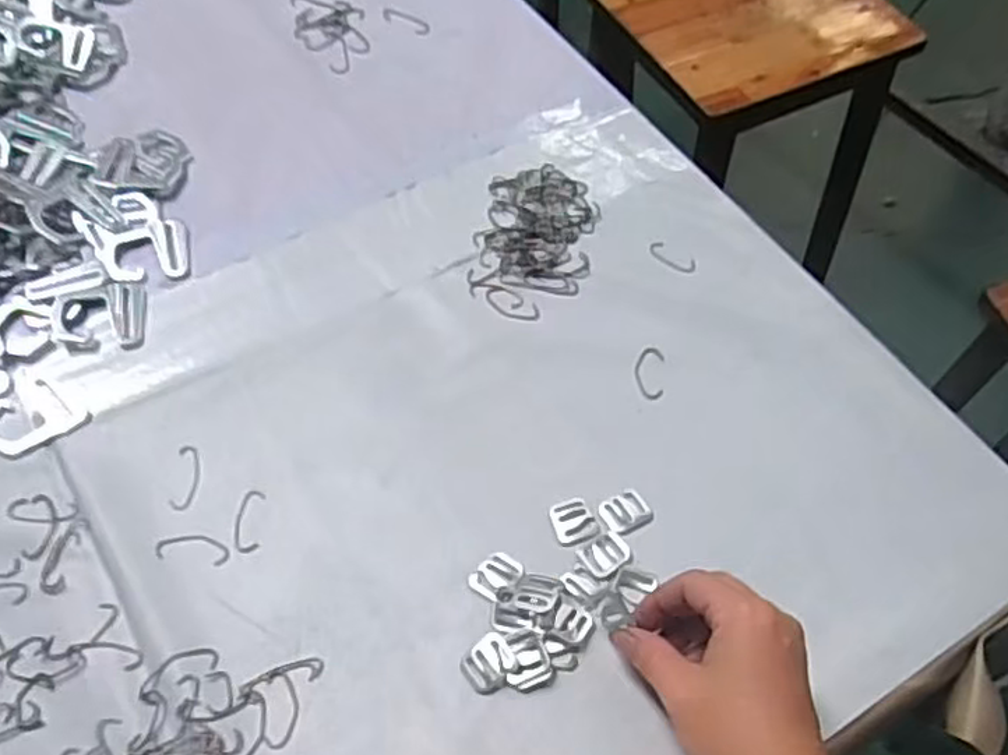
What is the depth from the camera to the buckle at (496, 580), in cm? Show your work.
Edge pixels: (476, 593), (513, 558)
Physical size across the line of sight ≈ 2.7 cm
Size in the image = sqrt((513 - 476)^2 + (593 - 558)^2) = 51 px
Focal length ≈ 860 px
Depth = focal length * physical size / size in the image = 860 * 2.7 / 51 = 45.5 cm
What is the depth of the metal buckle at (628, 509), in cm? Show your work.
Edge pixels: (604, 524), (646, 501)
Physical size across the line of sight ≈ 2.7 cm
Size in the image = sqrt((646 - 604)^2 + (524 - 501)^2) = 48 px
Depth = focal length * physical size / size in the image = 860 * 2.7 / 48 = 48.4 cm
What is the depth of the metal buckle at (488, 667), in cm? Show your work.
Edge pixels: (475, 642), (503, 687)
Physical size across the line of sight ≈ 2.7 cm
Size in the image = sqrt((503 - 475)^2 + (687 - 642)^2) = 53 px
Depth = focal length * physical size / size in the image = 860 * 2.7 / 53 = 43.8 cm
